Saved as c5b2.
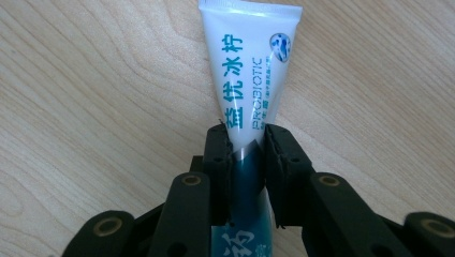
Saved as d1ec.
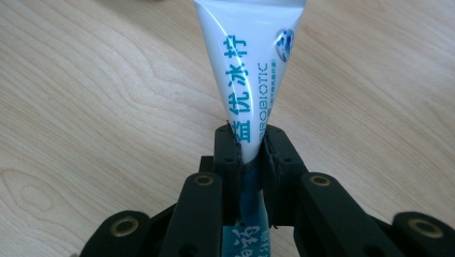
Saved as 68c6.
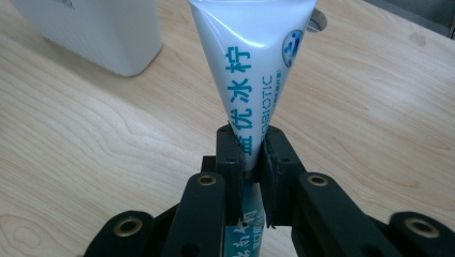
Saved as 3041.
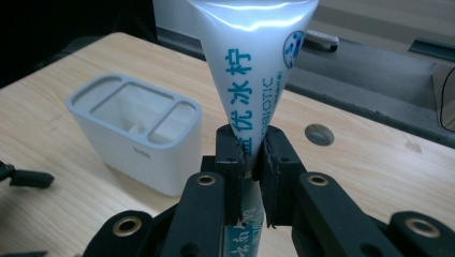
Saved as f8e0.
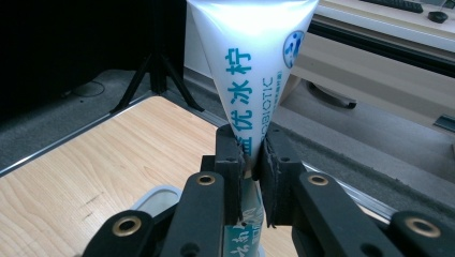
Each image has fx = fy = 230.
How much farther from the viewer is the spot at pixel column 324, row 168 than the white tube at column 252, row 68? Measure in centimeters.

120.6 cm

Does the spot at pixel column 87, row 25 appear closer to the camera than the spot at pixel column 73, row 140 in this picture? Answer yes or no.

no

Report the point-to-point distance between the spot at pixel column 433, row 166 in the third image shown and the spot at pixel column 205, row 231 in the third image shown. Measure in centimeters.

30.7 cm

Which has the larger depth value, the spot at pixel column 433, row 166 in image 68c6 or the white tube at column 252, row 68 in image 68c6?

the spot at pixel column 433, row 166 in image 68c6

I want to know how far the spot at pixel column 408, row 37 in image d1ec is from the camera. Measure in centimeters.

19.8 cm

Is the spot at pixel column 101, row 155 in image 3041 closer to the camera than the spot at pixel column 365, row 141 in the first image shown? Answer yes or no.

no

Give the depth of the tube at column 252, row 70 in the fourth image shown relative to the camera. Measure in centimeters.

6.8 cm

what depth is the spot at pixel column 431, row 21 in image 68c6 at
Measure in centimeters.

121.9 cm

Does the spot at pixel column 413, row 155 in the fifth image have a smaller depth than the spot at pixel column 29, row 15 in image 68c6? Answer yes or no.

no

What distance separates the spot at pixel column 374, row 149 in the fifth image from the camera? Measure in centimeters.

142.8 cm

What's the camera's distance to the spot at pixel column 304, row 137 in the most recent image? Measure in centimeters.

143.9 cm

